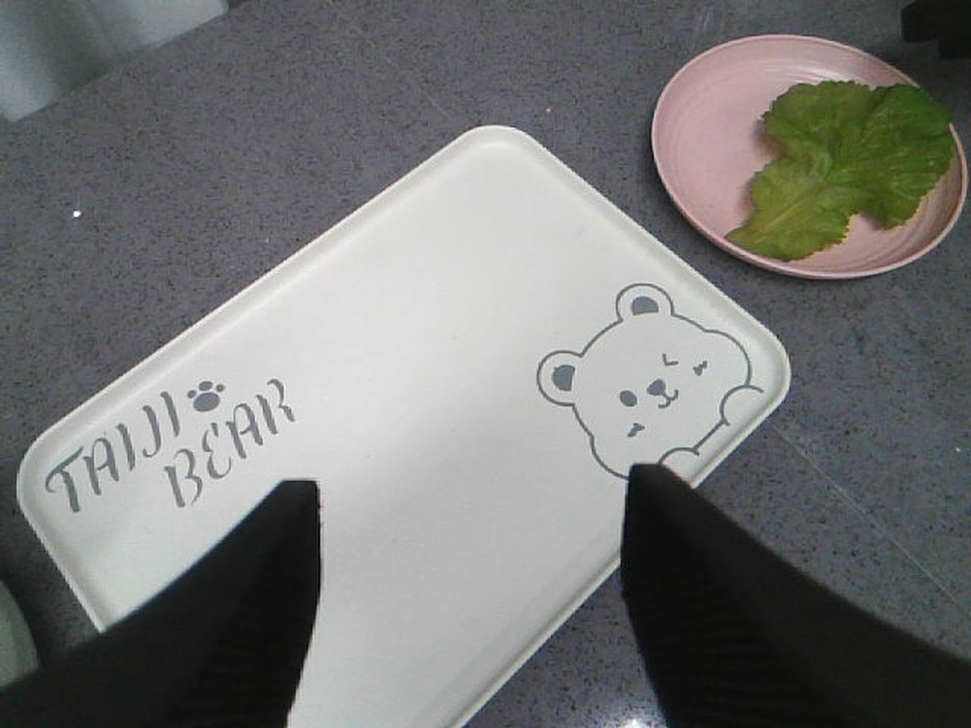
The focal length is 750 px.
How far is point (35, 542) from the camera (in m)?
0.400
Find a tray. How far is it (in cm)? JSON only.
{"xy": [471, 355], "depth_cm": 44.0}
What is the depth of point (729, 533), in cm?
9.5
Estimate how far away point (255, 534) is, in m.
0.096
